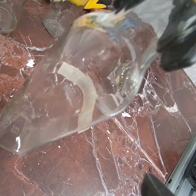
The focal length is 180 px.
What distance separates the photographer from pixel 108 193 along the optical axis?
33.2 centimetres

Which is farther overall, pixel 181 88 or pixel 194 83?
pixel 194 83

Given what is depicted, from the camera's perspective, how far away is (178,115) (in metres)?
0.570

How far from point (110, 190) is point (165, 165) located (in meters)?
0.172

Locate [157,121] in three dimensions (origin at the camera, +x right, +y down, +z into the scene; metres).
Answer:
(0.146, 0.055, 0.497)

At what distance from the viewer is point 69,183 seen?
295mm

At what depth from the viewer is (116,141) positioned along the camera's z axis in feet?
1.277

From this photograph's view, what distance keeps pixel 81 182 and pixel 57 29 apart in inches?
12.30

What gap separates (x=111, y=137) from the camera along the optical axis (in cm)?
38.5

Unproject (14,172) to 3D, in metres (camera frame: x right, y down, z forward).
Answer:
(-0.121, 0.099, 0.250)

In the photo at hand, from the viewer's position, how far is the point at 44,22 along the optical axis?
15.58 inches

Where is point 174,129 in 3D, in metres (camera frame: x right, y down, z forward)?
(0.198, 0.075, 0.529)

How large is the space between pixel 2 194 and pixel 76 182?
115 mm

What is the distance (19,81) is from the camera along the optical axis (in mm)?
305

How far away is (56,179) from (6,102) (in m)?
0.141

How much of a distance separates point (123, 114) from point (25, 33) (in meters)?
0.279

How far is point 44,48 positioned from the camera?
0.369 meters

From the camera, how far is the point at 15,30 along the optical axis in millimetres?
340
